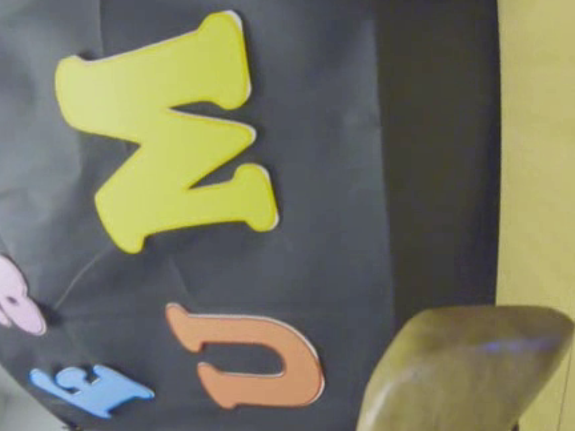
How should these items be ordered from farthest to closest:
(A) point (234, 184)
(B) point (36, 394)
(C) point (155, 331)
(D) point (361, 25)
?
1. (B) point (36, 394)
2. (C) point (155, 331)
3. (A) point (234, 184)
4. (D) point (361, 25)

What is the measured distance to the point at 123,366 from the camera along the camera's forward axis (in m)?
0.894

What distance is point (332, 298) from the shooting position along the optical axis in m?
0.720

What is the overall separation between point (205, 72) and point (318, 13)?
0.541 feet

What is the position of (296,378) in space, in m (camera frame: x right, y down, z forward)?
(0.008, 0.363, 0.823)

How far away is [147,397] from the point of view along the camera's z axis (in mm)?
936

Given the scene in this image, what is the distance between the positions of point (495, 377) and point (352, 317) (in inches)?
27.08

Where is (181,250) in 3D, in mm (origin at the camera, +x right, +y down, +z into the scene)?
(-178, 58, 720)

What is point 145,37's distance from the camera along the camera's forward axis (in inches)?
20.88

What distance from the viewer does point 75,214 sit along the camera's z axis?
701mm

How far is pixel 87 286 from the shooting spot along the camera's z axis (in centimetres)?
78.9

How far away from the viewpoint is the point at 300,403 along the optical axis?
0.862 metres

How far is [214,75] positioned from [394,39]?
0.233 metres

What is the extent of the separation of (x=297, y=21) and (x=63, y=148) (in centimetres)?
40.7

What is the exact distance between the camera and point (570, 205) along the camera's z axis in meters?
0.425

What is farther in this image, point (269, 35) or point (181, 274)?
point (181, 274)

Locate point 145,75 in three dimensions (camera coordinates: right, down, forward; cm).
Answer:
(-20.5, -22.6, 56.1)

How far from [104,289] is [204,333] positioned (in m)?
0.222

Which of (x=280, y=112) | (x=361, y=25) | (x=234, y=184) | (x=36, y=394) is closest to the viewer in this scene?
(x=361, y=25)

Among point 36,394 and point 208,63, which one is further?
point 36,394

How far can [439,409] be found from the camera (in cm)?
6.9

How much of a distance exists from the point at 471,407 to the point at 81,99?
0.668 meters

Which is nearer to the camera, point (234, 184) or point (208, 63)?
point (208, 63)
